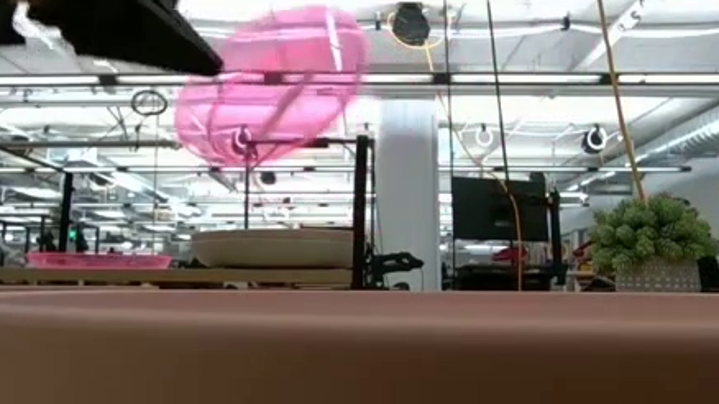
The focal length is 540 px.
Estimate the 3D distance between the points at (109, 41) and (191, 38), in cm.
4.7
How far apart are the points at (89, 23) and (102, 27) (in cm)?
1.3
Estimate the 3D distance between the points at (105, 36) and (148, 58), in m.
0.026
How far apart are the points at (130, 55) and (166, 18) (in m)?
0.030
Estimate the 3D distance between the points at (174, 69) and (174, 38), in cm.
1.8
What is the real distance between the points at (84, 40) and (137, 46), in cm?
2.8
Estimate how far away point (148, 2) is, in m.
0.313
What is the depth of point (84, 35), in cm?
30.0
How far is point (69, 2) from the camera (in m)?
0.294
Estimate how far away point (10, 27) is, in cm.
27.8
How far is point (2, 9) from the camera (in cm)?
24.8
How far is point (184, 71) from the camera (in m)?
0.326
